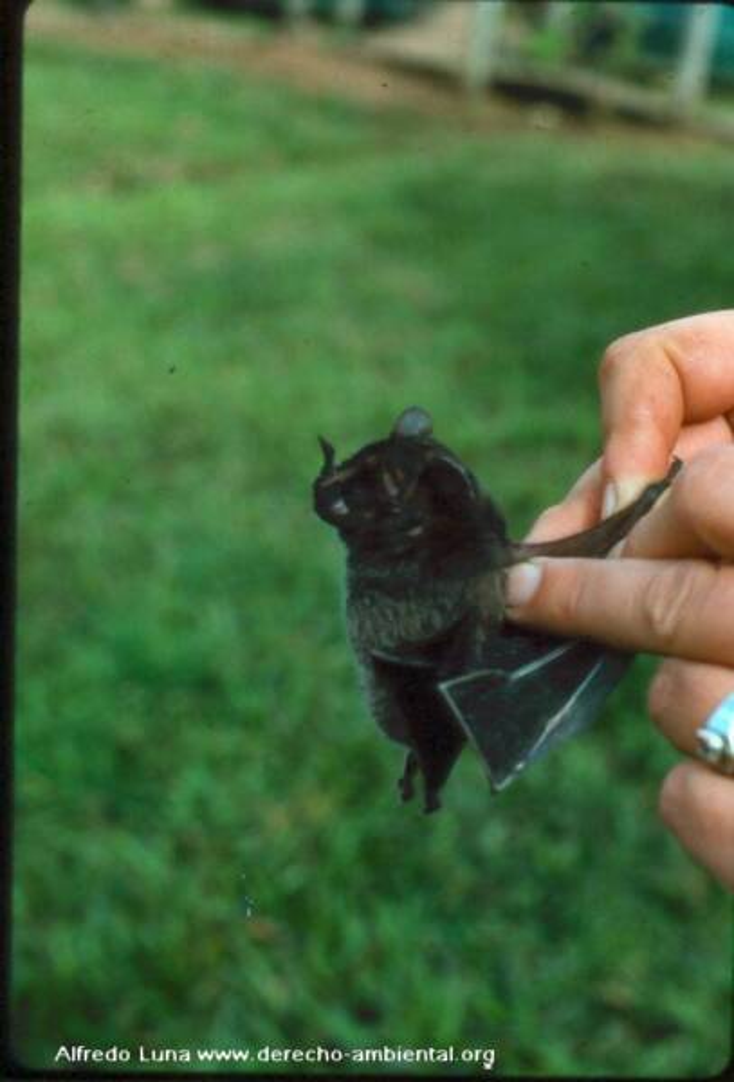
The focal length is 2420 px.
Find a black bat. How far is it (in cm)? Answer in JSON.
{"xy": [455, 610], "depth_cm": 43.5}
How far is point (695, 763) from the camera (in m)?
0.474
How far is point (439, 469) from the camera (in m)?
0.412
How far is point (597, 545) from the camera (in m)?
0.453
